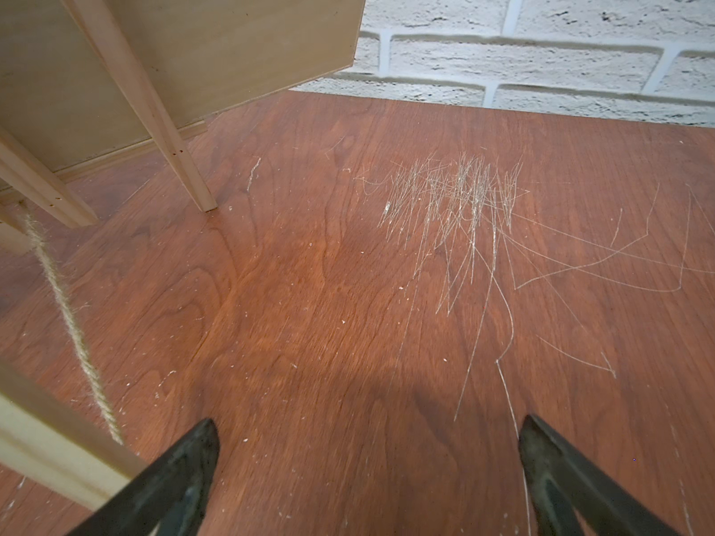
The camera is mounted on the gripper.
camera depth of the point at x=616, y=347 ... 6.9in
range the point at x=625, y=379 to the point at x=288, y=384 ... 7.6in
the point at x=246, y=172 / the point at x=478, y=57 distance ... 11.8in
farther item, the point at x=625, y=379 vs the point at x=246, y=172 ... the point at x=246, y=172
the point at x=288, y=384 camera distance ... 6.9in
deeper object, the point at x=478, y=57 vs the point at x=168, y=441 ... the point at x=478, y=57
